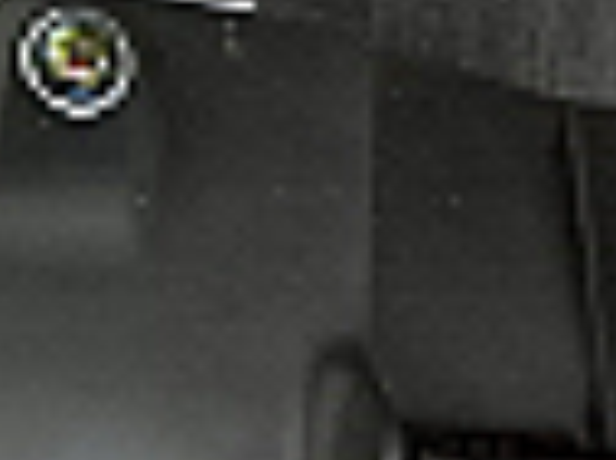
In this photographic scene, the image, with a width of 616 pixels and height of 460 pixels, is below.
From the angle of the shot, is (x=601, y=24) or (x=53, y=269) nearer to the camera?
(x=53, y=269)

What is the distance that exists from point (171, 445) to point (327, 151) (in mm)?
184

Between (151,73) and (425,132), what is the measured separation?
19.7cm

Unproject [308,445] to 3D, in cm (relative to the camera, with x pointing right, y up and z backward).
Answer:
(0.0, -11.1, -45.1)

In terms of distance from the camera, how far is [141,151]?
0.46 metres

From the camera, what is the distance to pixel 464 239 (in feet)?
1.86

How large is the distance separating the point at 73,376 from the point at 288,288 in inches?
4.73

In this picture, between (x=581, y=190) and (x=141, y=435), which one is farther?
(x=581, y=190)

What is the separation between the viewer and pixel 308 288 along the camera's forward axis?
0.48 metres

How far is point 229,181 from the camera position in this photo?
0.47 m

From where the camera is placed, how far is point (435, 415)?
0.52 metres

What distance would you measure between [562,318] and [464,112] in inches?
6.04

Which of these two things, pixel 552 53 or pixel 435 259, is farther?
pixel 552 53

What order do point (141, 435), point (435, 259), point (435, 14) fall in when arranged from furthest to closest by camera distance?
1. point (435, 14)
2. point (435, 259)
3. point (141, 435)

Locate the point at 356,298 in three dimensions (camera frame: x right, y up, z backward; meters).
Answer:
(0.027, -0.038, -0.487)

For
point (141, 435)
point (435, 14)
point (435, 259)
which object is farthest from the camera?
point (435, 14)

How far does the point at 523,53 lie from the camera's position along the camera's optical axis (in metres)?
0.91

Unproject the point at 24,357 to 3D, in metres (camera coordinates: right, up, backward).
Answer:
(-0.133, -0.060, -0.414)

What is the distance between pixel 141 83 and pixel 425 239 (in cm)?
20.3

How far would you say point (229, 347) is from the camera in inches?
17.81

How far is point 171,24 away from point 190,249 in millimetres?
125

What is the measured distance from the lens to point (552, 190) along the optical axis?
60.8 cm

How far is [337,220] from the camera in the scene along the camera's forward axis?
1.621 feet
